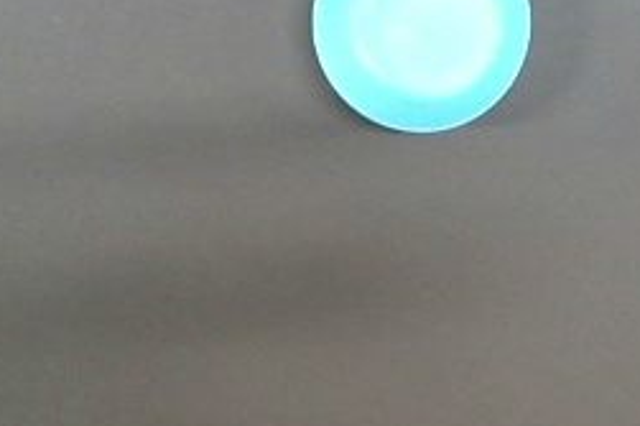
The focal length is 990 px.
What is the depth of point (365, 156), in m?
0.602
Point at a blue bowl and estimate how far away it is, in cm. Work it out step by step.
Location: (421, 16)
Edges: (314, 22), (529, 22)
Size in the image = 529 − 314 = 215 px
Real size ≈ 12.0 cm
Depth = focal length × real size / size in the image = 990 × 12.0 / 215 = 55.3 cm
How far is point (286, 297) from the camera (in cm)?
61.8
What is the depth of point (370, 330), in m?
0.619
